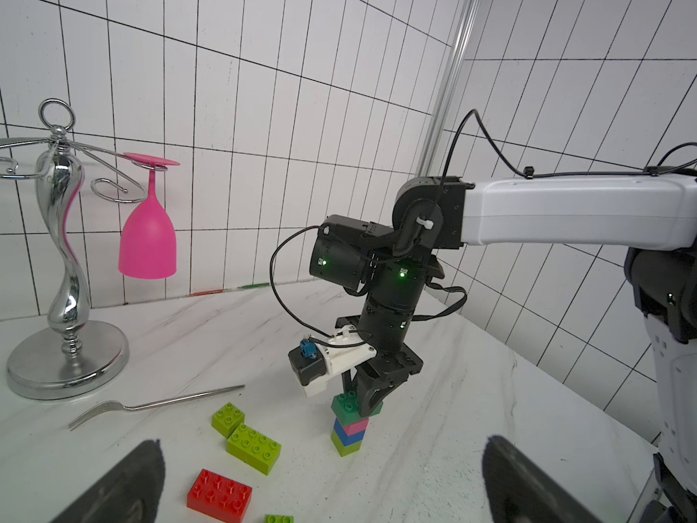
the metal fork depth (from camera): 42.8 cm
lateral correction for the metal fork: left
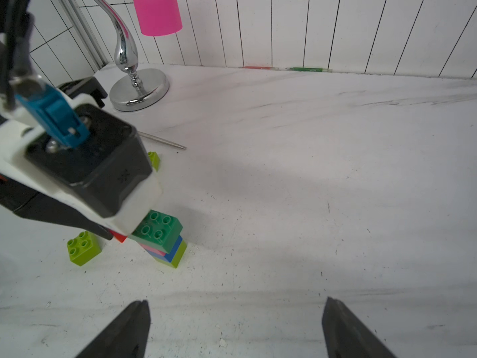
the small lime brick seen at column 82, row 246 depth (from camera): 30.0 cm
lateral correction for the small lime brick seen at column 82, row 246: left
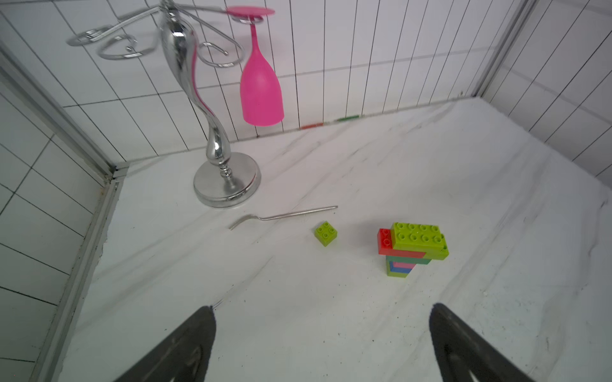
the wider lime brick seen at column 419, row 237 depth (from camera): 30.3 cm
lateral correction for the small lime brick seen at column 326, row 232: right
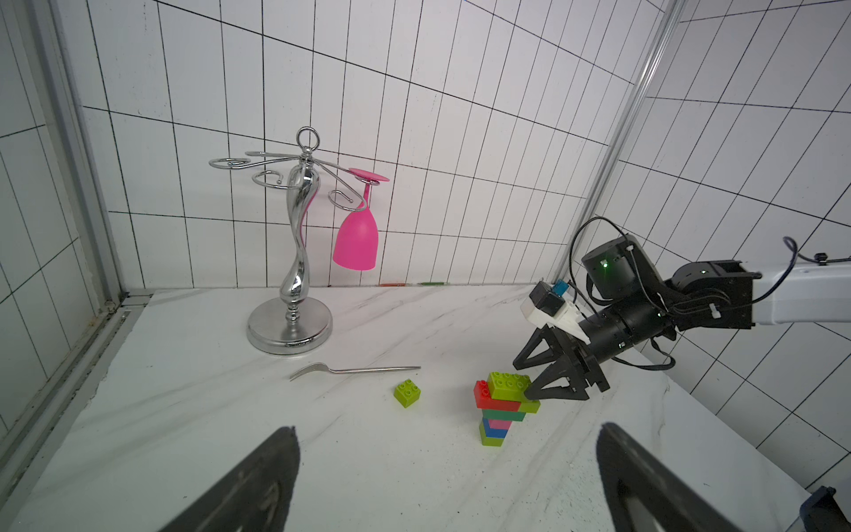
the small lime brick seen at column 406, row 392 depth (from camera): 48.5 cm
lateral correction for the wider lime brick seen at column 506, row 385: right
